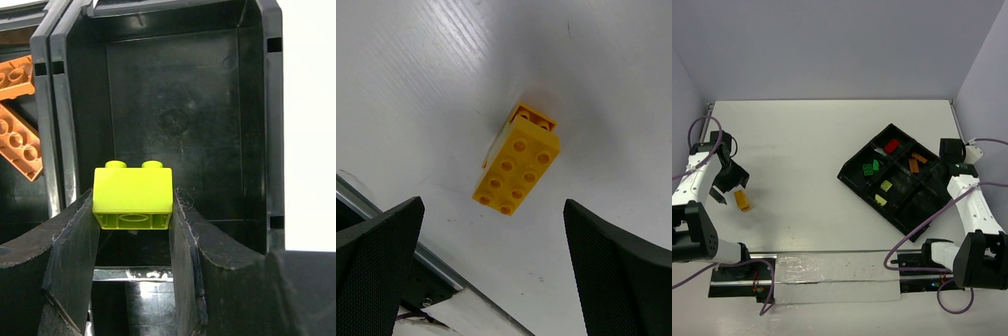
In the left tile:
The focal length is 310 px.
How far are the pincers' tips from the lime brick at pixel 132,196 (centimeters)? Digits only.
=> 1.6
